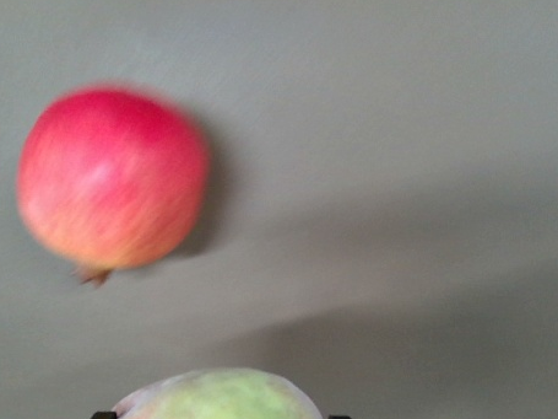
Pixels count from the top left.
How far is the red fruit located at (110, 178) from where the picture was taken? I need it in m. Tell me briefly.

Looking through the camera, the red fruit located at (110, 178) is about 0.177 meters away.

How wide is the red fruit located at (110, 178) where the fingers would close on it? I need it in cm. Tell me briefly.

To fit around the red fruit located at (110, 178), the fingers should spread 7.3 centimeters.

